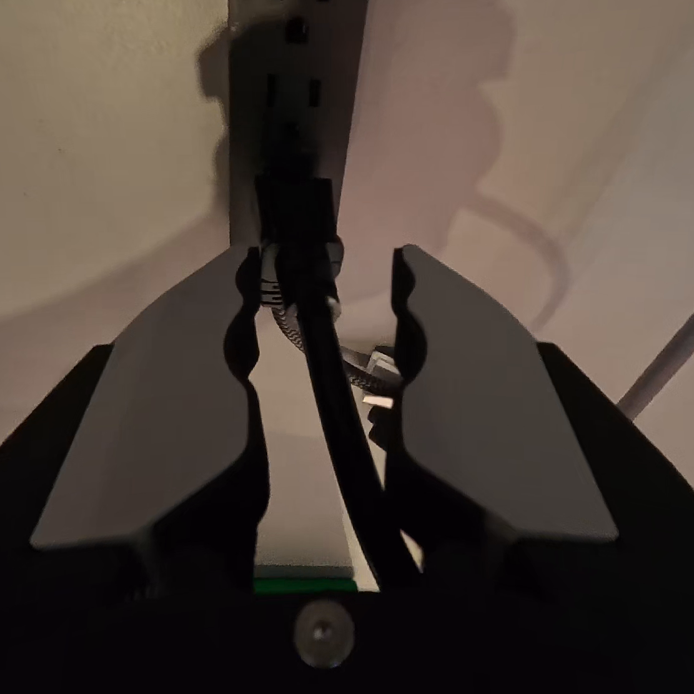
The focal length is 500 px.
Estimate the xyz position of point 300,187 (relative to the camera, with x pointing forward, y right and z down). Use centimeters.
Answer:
(14.5, -1.4, -4.9)

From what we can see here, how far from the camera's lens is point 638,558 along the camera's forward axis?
0.215 feet

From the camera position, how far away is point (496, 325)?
0.100 metres

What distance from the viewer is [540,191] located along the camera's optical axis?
209 millimetres

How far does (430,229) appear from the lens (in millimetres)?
214

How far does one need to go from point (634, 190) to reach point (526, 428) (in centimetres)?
18.6

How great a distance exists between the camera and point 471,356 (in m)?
0.093

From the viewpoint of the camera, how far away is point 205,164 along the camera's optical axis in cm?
17.6

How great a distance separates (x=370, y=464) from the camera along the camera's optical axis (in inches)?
3.97

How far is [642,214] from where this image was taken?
0.226 metres

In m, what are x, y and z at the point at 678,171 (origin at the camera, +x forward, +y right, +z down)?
(0.213, 0.143, -0.077)

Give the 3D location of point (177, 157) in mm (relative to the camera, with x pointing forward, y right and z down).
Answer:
(172, -61, -70)

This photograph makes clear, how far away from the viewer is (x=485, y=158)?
193 millimetres
